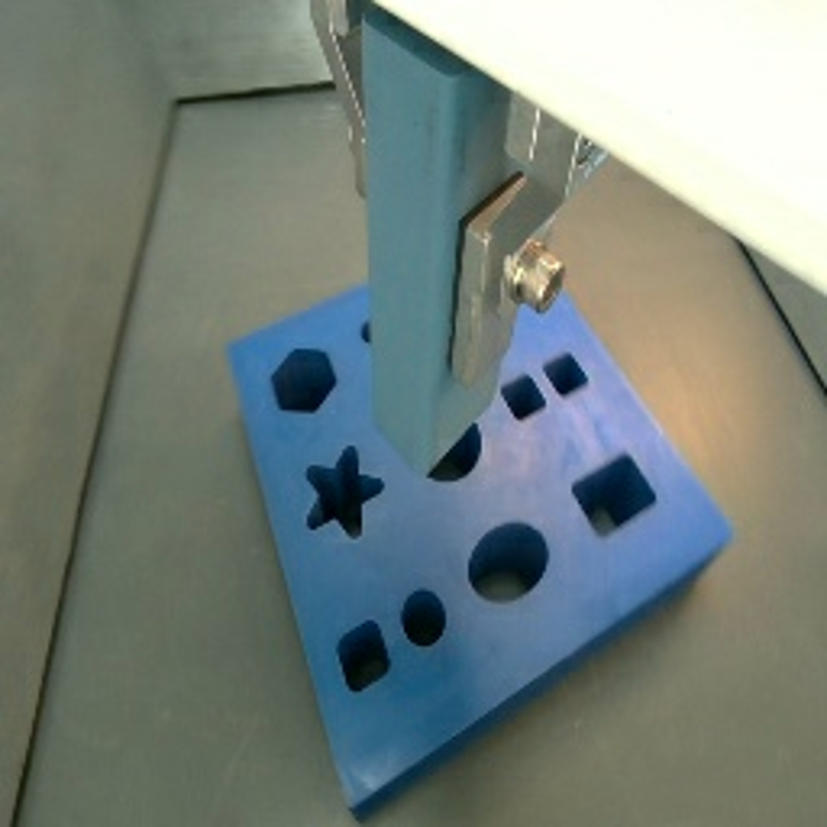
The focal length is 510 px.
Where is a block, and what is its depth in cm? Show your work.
Location: (434, 608)
Opposite edges: (287, 587), (610, 360)
Apparent size = √((610 - 287)² + (587 - 360)²) = 395 px
Real size ≈ 22.6 cm
Distance = focal length × real size / apparent size = 510 × 22.6 / 395 = 29.2 cm
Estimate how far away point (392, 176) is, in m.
0.12
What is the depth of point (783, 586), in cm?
31.1
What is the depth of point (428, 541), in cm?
27.5
